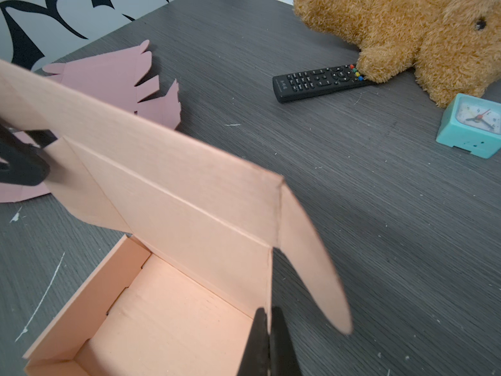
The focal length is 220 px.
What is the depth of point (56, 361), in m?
0.171
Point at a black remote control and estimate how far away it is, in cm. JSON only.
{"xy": [303, 85], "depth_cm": 31.9}
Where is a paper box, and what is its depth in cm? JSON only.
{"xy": [155, 320], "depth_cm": 20.3}
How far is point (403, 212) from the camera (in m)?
0.235
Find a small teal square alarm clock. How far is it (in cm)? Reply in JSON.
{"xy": [476, 121], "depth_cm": 25.1}
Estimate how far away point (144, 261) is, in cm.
22.0
